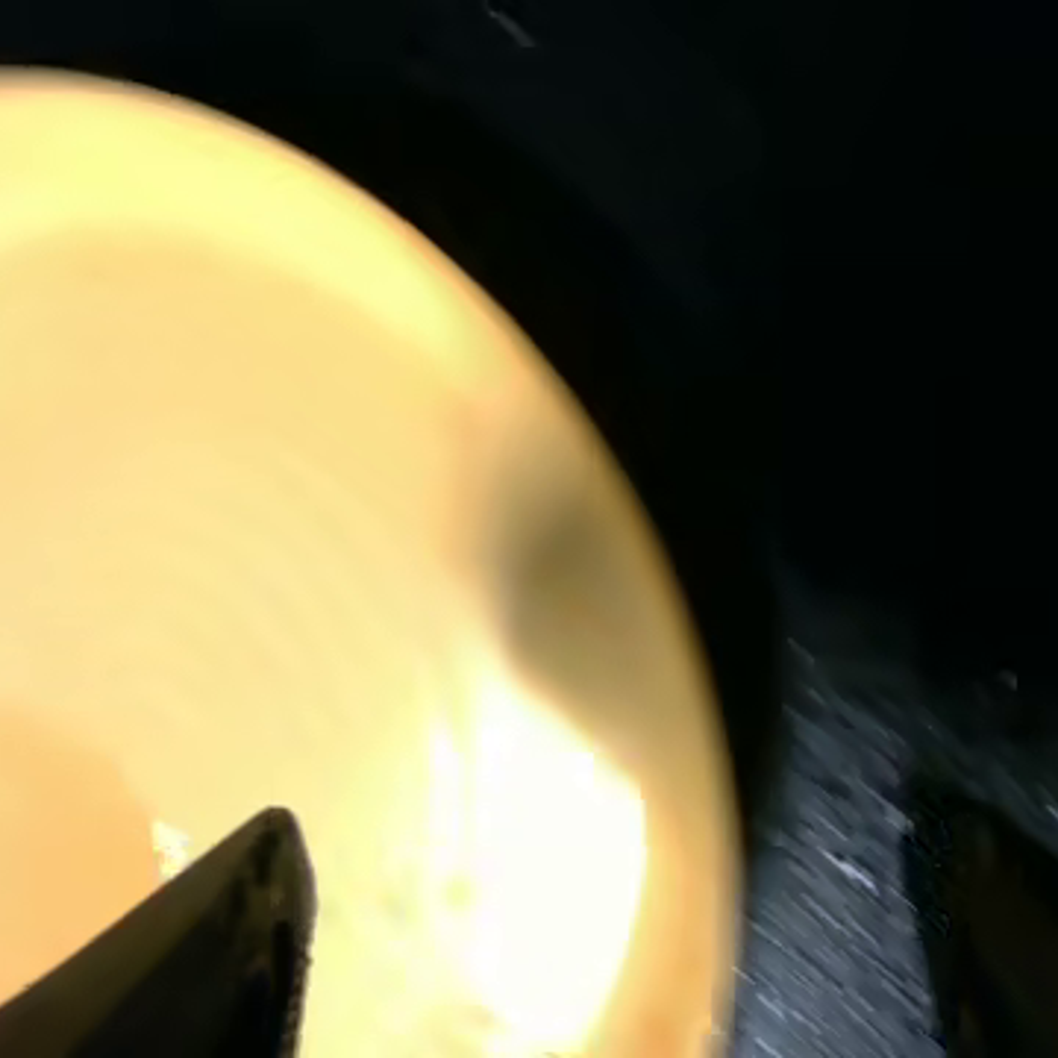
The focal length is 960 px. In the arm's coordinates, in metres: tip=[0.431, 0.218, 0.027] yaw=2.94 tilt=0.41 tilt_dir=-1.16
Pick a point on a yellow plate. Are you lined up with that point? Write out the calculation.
Yellow plate: at (157, 530)
Going straight down, the gripper lands at: (640, 772)
Offset right in the picture ≈ -0.071 m
Offset up in the picture ≈ 0.029 m
Picture right, in the arm's axes = (cos(yaw), sin(yaw)) = (cos(2.94), sin(2.94)) = (-0.980, 0.200)
Picture up, in the arm's axes = (-sin(yaw), cos(yaw)) = (-0.200, -0.980)
Move = offset right × picture right + offset up × picture up = -0.071 × (-0.980, 0.200) + 0.029 × (-0.200, -0.980) = (0.064, -0.043) m
Target = tip + move = (0.431, 0.218) + (0.064, -0.043) = (0.495, 0.175) m
Length of the move = √(0.064² + (-0.043)²) = 0.077 m
Lined up (within 0.02 m)? 0.077 ≥ 0.02, so no
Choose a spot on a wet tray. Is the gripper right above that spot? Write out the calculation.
Wet tray: at (830, 768)
Going straight down, the gripper lands at: (640, 772)
Offset right in the picture ≈ 0.023 m
Offset up in the picture ≈ 0.003 m
Picture right, in the arm's axes = (cos(yaw), sin(yaw)) = (cos(2.94), sin(2.94)) = (-0.980, 0.200)
Picture up, in the arm's axes = (-sin(yaw), cos(yaw)) = (-0.200, -0.980)
Move = offset right × picture right + offset up × picture up = 0.023 × (-0.980, 0.200) + 0.003 × (-0.200, -0.980) = (-0.023, 0.002) m
Target = tip + move = (0.431, 0.218) + (-0.023, 0.002) = (0.408, 0.220) m
Length of the move = √((-0.023)² + 0.002²) = 0.023 m
Lined up (within 0.02 m)? 0.023 ≥ 0.02, so no
